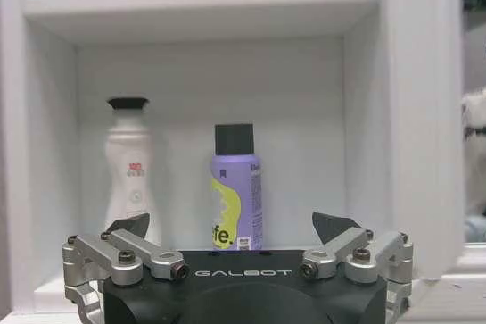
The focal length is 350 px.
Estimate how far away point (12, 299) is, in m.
0.266
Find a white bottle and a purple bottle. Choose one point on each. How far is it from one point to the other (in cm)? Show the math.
White bottle: pixel (130, 173), depth ≈ 31.0 cm
Purple bottle: pixel (236, 189), depth ≈ 30.6 cm
Difference in the image plane ≈ 9.5 cm
Depth difference = 31.0 − 30.6 = 0.4 cm
Straight-line distance = √(difference in the image plane² + depth difference²) = √(9.5² + 0.4²) = 9.5 cm
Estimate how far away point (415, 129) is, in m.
0.246
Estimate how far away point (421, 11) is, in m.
0.249
